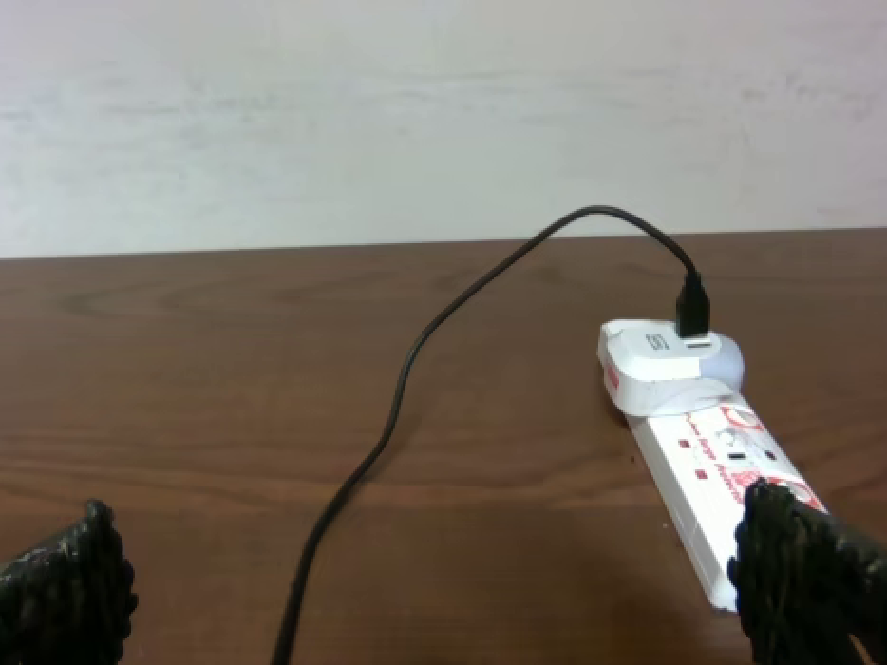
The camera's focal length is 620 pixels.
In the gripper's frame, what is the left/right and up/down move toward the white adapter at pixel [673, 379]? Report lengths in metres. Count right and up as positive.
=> (0.13, -0.08)
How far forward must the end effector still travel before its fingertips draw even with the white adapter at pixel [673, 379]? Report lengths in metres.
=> 0.21
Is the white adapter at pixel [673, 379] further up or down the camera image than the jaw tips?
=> up
